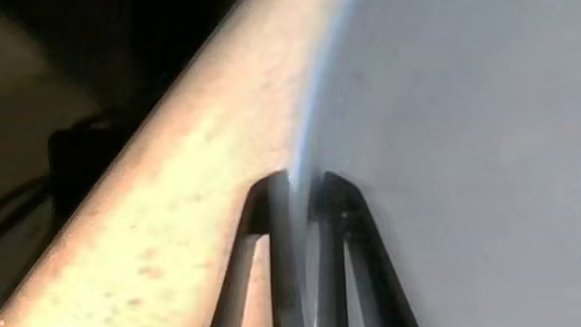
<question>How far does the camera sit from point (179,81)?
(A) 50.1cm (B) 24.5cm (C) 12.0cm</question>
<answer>(C) 12.0cm</answer>
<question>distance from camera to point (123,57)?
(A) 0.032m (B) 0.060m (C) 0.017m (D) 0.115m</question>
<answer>(D) 0.115m</answer>
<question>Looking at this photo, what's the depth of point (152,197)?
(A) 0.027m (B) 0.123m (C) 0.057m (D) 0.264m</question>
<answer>(B) 0.123m</answer>
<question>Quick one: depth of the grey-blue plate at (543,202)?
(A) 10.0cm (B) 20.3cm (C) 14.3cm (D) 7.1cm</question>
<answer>(C) 14.3cm</answer>
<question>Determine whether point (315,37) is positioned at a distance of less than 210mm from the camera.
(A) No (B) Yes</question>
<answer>(B) Yes</answer>
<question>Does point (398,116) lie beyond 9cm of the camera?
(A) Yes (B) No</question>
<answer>(A) Yes</answer>
